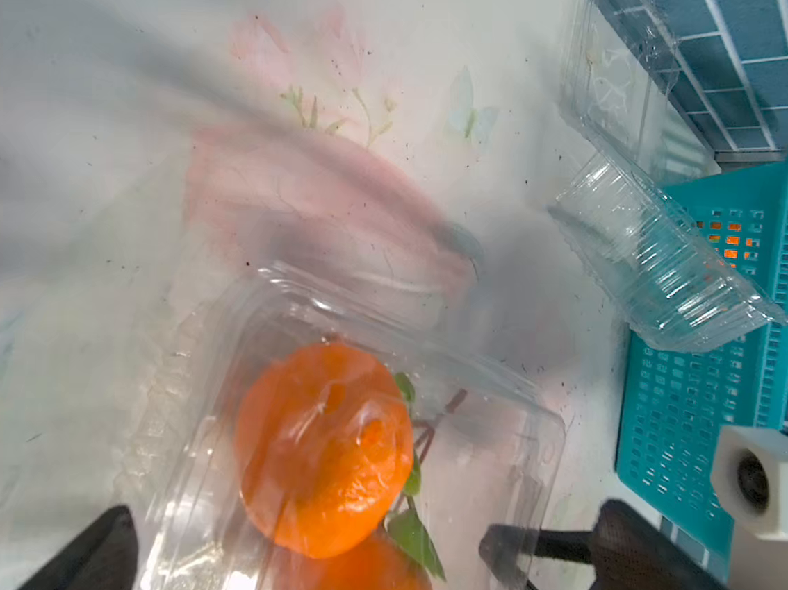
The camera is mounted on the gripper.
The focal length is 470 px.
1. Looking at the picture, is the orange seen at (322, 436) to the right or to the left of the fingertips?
left
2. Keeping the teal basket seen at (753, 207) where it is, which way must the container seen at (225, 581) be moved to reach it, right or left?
right
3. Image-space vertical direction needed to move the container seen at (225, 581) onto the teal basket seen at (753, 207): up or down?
up
